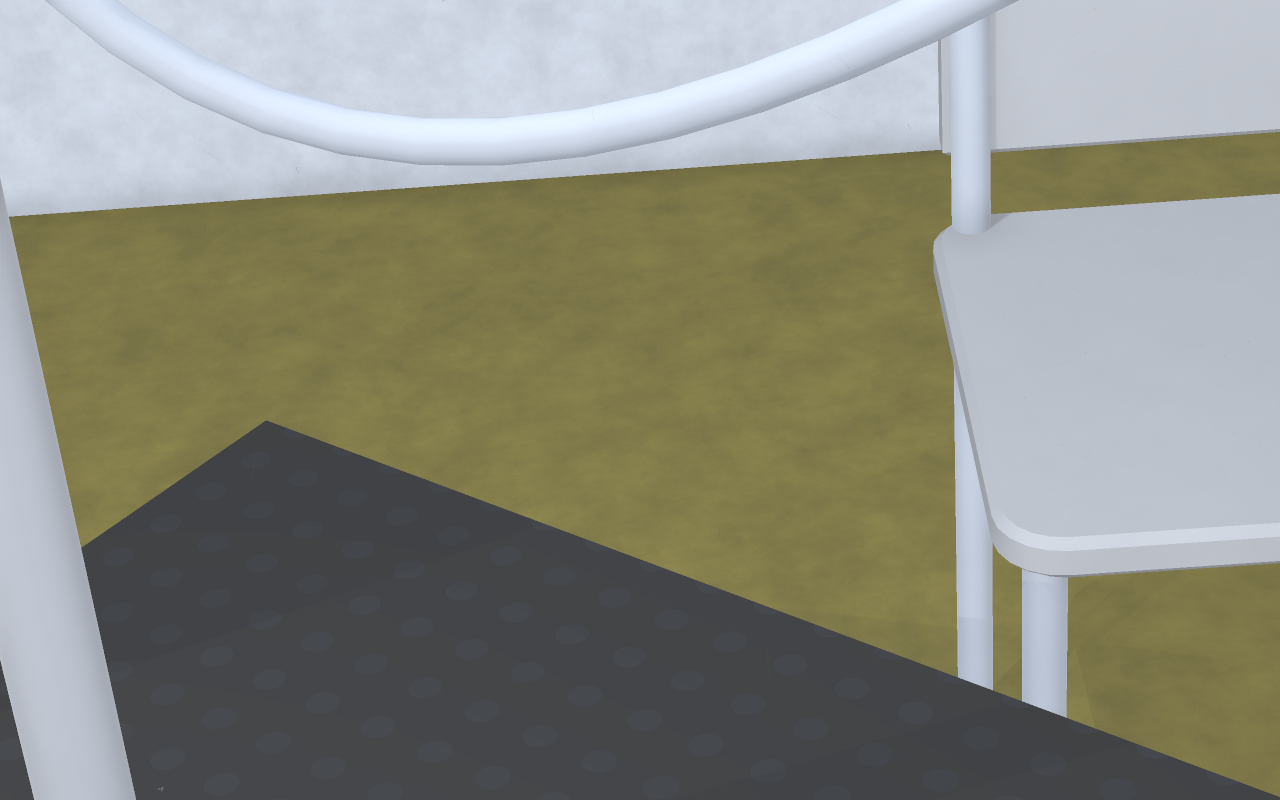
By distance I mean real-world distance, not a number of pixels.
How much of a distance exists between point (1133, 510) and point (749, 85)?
3.788 feet

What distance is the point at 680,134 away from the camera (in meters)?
0.59

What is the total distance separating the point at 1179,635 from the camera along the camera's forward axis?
2.33 metres

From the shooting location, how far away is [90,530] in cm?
258.0

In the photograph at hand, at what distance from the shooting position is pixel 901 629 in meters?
2.37

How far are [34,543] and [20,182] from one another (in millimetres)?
2454

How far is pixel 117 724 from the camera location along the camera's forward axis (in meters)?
0.77

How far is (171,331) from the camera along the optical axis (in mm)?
2882

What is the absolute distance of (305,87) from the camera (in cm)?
304.8

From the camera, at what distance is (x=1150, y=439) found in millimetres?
1756

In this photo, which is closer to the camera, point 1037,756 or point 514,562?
point 1037,756

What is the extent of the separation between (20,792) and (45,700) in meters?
0.17

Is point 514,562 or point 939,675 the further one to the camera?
point 514,562

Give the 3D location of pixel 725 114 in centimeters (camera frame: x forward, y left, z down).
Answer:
(58.4, -1.8, -6.0)

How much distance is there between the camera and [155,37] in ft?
2.08

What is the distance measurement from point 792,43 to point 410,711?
2171 millimetres

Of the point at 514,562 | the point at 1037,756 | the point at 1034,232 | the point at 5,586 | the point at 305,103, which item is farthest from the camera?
the point at 1034,232

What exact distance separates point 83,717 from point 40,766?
0.02 metres

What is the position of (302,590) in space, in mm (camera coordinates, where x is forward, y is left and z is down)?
(993, 120, 68)

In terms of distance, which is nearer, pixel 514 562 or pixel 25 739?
pixel 25 739

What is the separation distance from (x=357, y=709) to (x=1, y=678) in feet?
0.42

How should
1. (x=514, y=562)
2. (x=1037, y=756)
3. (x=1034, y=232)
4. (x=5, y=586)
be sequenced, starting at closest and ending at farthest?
(x=5, y=586) < (x=1037, y=756) < (x=514, y=562) < (x=1034, y=232)

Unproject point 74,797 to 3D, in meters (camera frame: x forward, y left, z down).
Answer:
(0.768, 0.156, 0.110)
